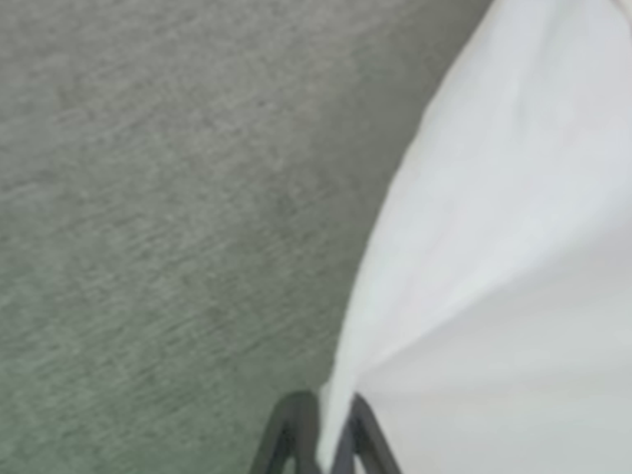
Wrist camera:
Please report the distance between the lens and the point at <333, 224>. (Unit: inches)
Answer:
5.8 in
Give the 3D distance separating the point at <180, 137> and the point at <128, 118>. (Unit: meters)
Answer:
0.011 m
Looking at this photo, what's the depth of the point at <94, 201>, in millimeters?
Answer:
138 mm
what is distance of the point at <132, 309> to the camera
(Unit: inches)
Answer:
5.3 in
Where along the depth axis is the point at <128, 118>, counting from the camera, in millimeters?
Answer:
143 mm
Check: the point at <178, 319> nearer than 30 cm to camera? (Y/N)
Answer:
Y
